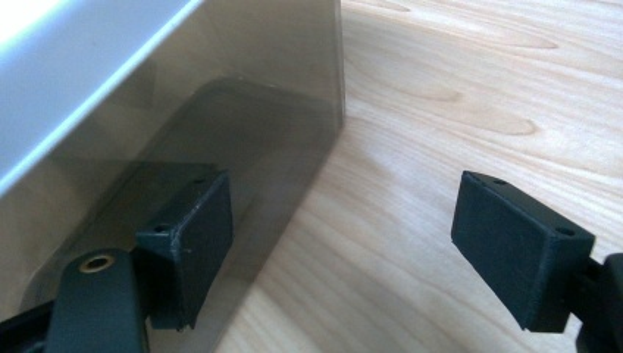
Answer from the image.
Is the camera closer to the point at 547,162 than to the point at 209,209? Reply YES or NO.
NO.
What's the as-the-crow-flies distance from the point at 171,221 to the point at 597,321?
8.8cm.
Estimate the true distance between the point at 547,162 and the point at 209,209.
15.6cm.
camera to the point at 564,136 distance pls
15.6cm.
Along the viewing direction, how far away is the point at 171,221?
7.0cm.
How far is the point at 404,15 from where the picture was taken?
23.2cm.
In this image, which is closer: the point at 309,300 or the point at 597,321?
The point at 597,321.
